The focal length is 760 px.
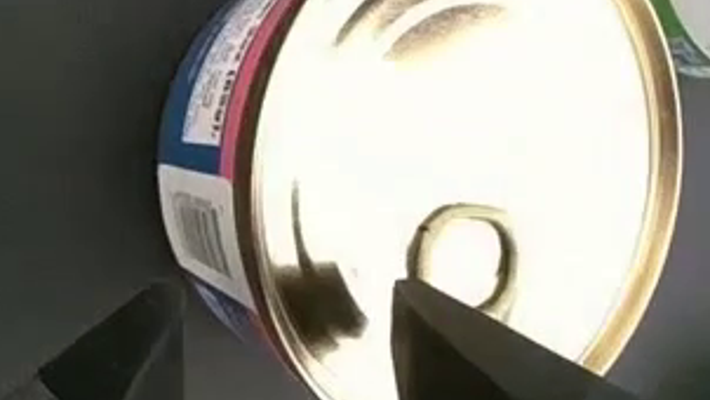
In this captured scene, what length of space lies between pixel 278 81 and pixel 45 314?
0.06 metres

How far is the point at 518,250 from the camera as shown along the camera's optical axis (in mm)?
127

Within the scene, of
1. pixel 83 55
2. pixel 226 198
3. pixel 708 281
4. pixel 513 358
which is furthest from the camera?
pixel 708 281

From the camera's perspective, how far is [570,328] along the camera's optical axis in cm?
13.4

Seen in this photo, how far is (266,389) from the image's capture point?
0.15 meters

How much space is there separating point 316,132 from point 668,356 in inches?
6.45

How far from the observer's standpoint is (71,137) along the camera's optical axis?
125mm

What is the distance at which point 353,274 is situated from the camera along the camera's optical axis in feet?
0.36

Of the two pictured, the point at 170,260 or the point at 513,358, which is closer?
the point at 513,358

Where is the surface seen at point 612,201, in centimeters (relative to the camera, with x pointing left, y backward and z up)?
(-4.1, -13.5, 0.0)

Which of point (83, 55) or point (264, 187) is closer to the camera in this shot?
point (264, 187)

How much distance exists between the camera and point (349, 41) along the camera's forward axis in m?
0.10

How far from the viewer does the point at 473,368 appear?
81 mm

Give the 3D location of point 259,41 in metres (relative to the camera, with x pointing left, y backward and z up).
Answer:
(0.013, -0.104, 0.022)

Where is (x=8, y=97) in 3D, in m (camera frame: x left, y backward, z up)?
(0.057, -0.118, 0.017)

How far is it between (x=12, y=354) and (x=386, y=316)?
0.06 m

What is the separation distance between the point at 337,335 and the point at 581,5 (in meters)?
0.06

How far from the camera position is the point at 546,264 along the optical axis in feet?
0.43

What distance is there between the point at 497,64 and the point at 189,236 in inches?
2.11

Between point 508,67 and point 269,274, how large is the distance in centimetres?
4.9

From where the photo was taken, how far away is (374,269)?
11.2cm

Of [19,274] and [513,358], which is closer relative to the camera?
[513,358]

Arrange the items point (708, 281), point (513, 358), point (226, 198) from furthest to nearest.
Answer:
point (708, 281)
point (226, 198)
point (513, 358)
